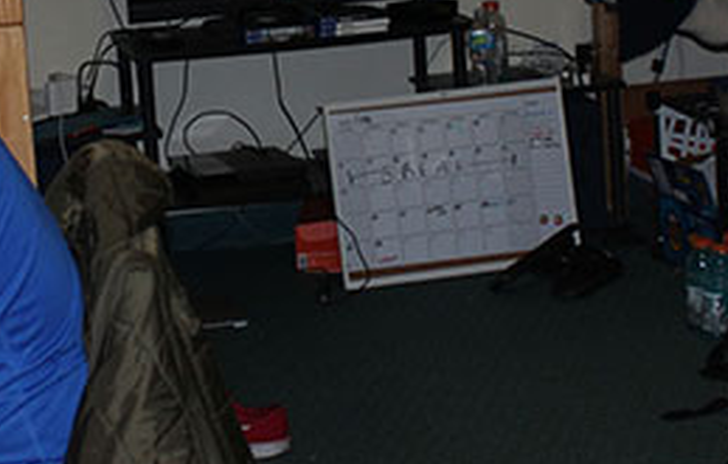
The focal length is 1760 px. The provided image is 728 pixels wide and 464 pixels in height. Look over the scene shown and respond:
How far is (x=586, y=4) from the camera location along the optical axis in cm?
539

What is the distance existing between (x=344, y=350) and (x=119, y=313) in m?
2.42

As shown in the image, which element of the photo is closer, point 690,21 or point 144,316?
point 144,316

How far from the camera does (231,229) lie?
201 inches

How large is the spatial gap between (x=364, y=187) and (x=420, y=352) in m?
0.66

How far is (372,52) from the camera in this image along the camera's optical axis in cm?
531

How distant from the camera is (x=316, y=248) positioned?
454 cm

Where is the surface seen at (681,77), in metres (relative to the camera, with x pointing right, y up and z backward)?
(0.98, 0.48, -5.54)

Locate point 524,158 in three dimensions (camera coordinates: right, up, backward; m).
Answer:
(0.41, 0.19, -4.58)

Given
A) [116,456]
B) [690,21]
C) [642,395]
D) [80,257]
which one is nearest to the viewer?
[116,456]

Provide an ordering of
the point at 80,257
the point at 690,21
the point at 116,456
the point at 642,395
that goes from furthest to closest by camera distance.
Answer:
the point at 690,21
the point at 642,395
the point at 80,257
the point at 116,456

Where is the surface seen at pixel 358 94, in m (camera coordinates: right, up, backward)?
(-0.02, 0.42, -5.34)

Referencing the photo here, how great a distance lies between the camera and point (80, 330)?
5.97ft

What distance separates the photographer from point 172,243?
16.3ft

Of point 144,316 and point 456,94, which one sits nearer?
point 144,316

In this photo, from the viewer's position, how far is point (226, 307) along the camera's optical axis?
4.34 meters

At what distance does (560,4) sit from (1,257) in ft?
12.8

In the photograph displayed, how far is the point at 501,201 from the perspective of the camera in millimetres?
4557

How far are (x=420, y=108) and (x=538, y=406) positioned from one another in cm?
119

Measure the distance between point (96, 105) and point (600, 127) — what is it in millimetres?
1415

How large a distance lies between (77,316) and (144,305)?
0.21 metres

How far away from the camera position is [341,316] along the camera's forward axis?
169 inches

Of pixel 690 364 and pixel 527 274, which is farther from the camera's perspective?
pixel 527 274
